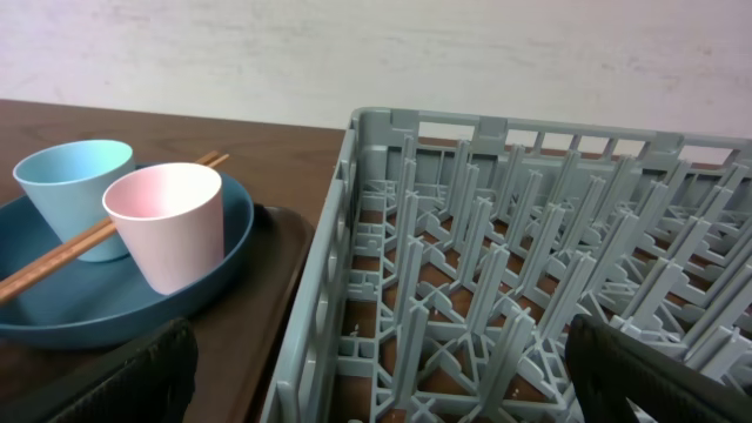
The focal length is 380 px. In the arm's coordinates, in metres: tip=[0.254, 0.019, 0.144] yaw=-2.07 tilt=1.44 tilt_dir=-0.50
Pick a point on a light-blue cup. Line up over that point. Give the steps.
Light-blue cup: pixel (66, 201)
Going straight down, the gripper lands: below the image
Offset right in the image: about -0.218 m
Offset up in the image: about 0.168 m
Image right, in the arm's axes = (cos(yaw), sin(yaw)) = (cos(-2.07), sin(-2.07)) = (-0.479, -0.878)
Image up, in the arm's axes = (-sin(yaw), cos(yaw)) = (0.878, -0.479)
Move = offset right * image right + offset up * image up = -0.218 * (-0.479, -0.878) + 0.168 * (0.878, -0.479) = (0.252, 0.111) m
New position = tip + move = (0.254, 0.019) + (0.252, 0.111) = (0.506, 0.130) m
Distance to move = sqrt(0.252^2 + 0.111^2) = 0.275 m
Lined up already (within 0.02 m)? 0.275 >= 0.02, so no
